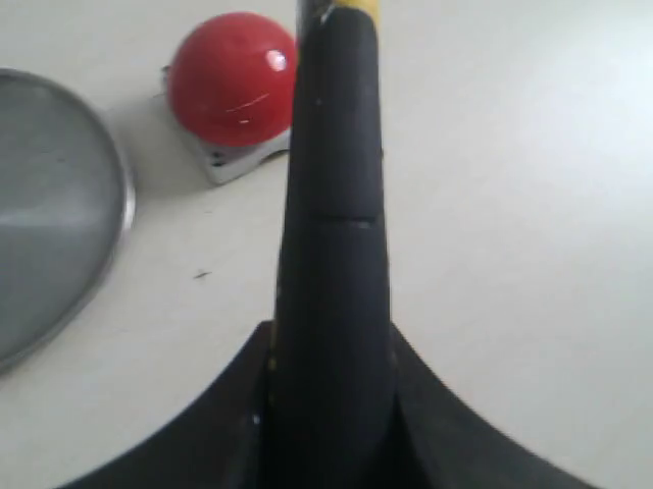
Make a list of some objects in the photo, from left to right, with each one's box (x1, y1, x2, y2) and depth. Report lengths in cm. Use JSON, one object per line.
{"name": "gray metal plate", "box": [0, 69, 134, 368], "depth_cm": 32.5}
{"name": "red ball", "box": [167, 12, 297, 147], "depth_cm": 29.1}

